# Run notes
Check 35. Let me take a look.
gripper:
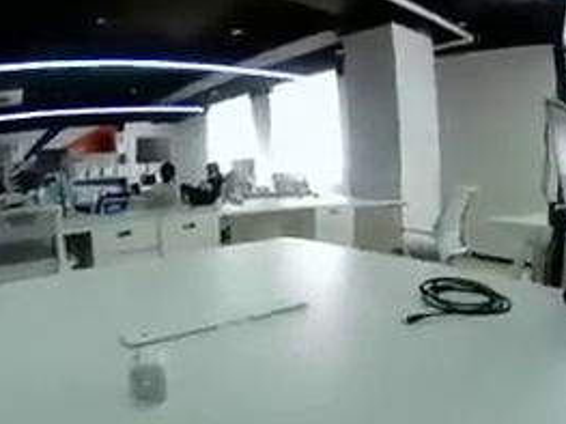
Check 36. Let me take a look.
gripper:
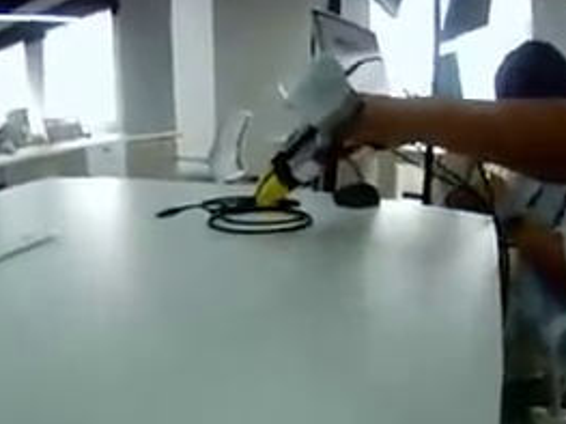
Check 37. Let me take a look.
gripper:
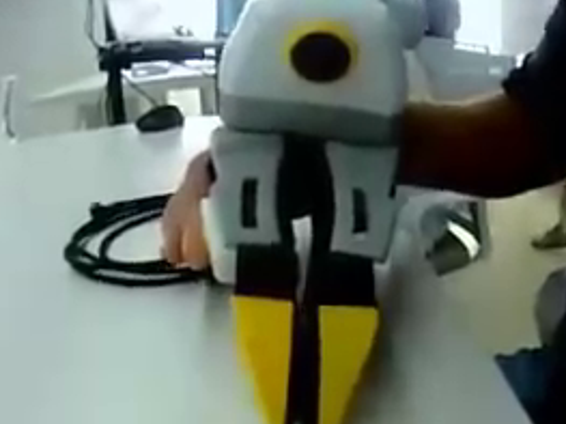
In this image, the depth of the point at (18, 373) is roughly 0.18 meters.
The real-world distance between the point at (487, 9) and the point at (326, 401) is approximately 5.39 meters.
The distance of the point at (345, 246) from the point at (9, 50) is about 5.15 meters.
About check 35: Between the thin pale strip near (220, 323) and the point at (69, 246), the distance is 2.02 meters.
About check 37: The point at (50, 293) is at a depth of 0.25 meters.
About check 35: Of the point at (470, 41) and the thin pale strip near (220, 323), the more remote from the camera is the point at (470, 41).
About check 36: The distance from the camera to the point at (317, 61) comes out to 0.49 meters.
